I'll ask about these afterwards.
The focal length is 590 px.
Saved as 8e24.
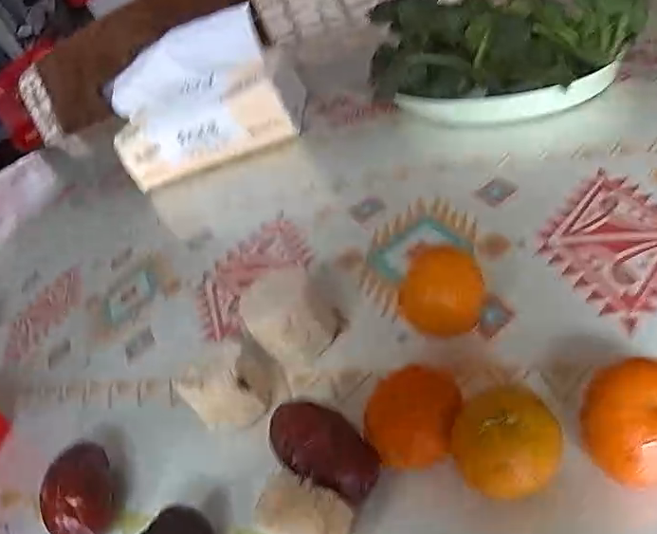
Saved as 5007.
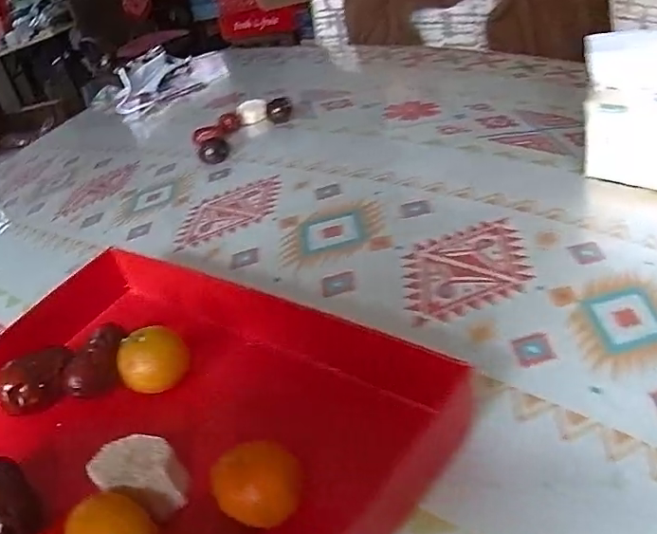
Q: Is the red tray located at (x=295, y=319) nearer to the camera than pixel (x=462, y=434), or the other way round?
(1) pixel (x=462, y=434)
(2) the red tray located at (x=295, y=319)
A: (1) pixel (x=462, y=434)
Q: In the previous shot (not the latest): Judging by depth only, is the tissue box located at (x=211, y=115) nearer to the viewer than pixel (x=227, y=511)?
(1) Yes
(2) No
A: (2) No
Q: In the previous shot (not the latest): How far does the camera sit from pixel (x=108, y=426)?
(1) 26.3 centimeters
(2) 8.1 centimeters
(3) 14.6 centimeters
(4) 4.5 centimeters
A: (1) 26.3 centimeters
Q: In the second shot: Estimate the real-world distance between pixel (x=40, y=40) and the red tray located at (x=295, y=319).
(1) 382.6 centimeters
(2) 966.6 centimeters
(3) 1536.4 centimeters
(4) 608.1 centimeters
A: (1) 382.6 centimeters
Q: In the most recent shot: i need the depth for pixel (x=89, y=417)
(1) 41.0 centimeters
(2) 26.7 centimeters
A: (2) 26.7 centimeters
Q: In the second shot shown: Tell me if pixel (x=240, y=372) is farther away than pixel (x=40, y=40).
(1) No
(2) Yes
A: (1) No
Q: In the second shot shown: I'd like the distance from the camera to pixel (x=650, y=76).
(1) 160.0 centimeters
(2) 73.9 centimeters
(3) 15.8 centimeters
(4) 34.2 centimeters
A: (4) 34.2 centimeters
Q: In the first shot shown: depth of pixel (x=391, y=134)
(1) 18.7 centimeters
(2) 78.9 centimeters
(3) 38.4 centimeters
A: (3) 38.4 centimeters
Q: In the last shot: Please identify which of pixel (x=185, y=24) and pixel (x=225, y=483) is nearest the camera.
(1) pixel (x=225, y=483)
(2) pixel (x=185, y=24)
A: (1) pixel (x=225, y=483)
